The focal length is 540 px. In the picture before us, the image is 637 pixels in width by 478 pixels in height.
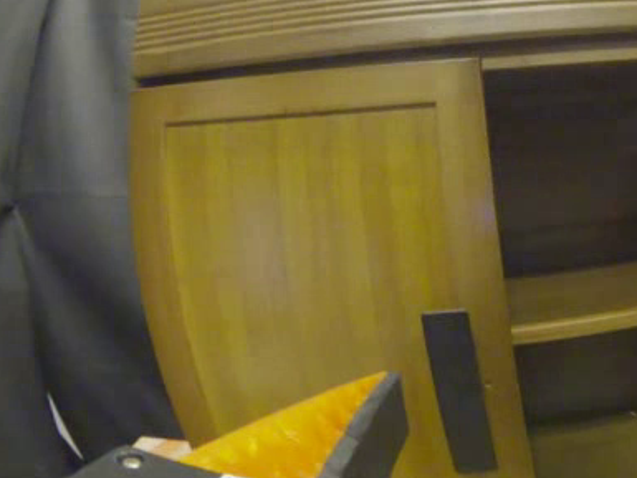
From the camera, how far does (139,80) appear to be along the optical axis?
1.438 ft

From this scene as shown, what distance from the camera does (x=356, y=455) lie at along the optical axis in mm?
126

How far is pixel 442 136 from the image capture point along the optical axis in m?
0.369

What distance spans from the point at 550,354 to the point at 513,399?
41.3 centimetres

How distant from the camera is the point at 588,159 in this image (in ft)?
2.171

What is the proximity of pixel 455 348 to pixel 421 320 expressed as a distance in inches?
1.59

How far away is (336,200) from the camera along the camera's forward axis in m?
0.394

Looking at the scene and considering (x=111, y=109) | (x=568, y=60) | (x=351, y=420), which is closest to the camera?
(x=351, y=420)

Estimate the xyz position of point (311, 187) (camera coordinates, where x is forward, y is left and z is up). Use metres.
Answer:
(0.398, 0.005, 0.043)

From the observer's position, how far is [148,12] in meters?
0.435

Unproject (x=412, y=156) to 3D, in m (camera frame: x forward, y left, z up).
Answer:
(0.376, -0.068, 0.068)

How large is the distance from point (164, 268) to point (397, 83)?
0.257m

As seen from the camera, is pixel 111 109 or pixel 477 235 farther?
pixel 111 109

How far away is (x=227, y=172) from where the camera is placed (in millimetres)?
415

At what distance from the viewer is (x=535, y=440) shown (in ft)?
2.365

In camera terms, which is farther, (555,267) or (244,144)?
(555,267)

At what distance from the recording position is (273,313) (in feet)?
1.370

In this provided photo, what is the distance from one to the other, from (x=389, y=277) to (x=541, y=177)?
410mm

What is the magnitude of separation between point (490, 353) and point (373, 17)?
0.303 metres

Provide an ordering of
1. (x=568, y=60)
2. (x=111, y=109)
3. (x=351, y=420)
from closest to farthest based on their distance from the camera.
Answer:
(x=351, y=420), (x=568, y=60), (x=111, y=109)

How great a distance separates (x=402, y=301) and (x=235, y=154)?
0.178 m

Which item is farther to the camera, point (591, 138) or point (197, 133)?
point (591, 138)

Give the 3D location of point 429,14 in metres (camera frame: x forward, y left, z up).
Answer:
(0.362, -0.077, 0.193)
